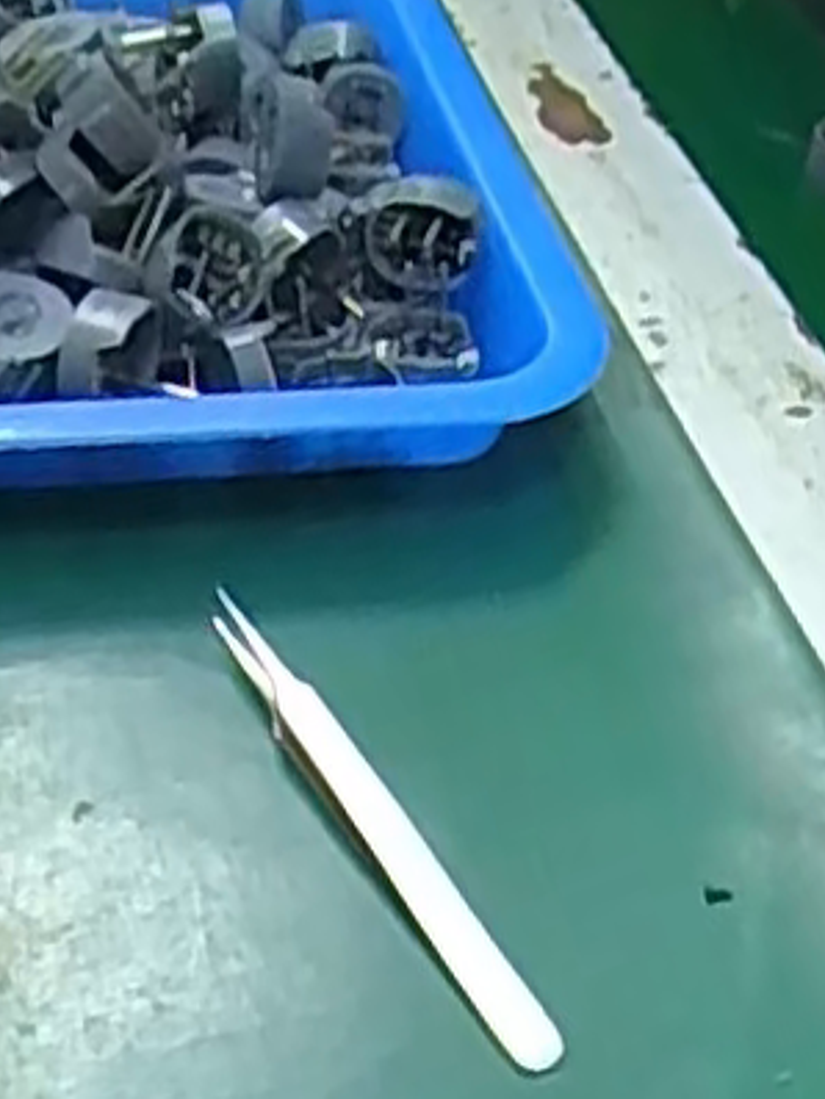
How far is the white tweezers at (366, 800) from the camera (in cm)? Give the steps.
Edges: (216, 604), (553, 1069)
Actual size across the line of sight ≈ 10.4 cm
Apparent size = √((553 − 216)² + (1069 − 604)²) = 574 px
Focal length ≈ 1750 px
Distance from the camera = focal length × actual size / apparent size = 1750 × 10.4 / 574 = 31.7 cm
